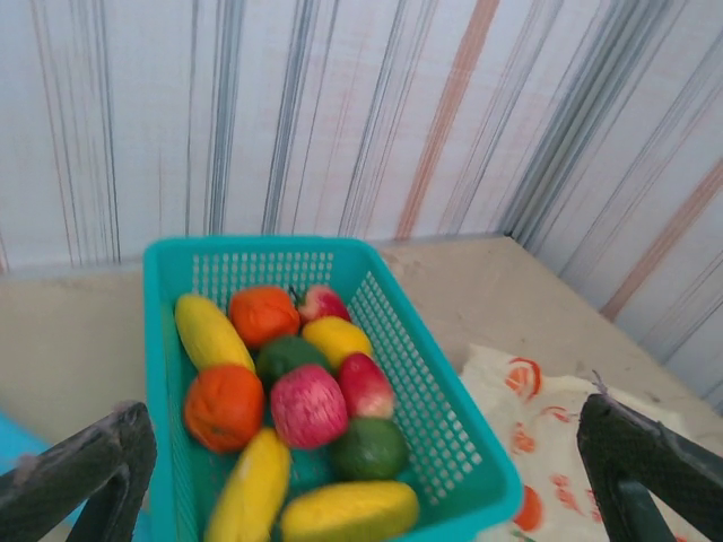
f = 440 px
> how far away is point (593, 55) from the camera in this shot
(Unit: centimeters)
~76.8 cm
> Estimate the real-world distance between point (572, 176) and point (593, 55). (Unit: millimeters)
~215 mm
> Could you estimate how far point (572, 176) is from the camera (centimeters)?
~85.7 cm
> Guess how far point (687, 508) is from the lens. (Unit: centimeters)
~6.5 cm
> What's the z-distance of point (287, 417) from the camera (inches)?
~14.3 in
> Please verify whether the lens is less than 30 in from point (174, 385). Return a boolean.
true
